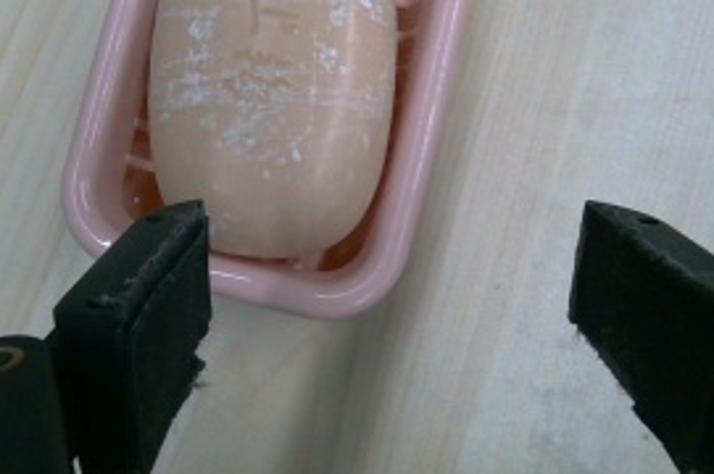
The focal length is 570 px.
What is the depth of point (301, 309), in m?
0.133
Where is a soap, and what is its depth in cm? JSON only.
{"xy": [275, 27], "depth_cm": 12.6}
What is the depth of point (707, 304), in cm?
6.9
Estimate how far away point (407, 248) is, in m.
0.133
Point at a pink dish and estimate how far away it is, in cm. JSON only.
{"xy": [328, 285], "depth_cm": 13.3}
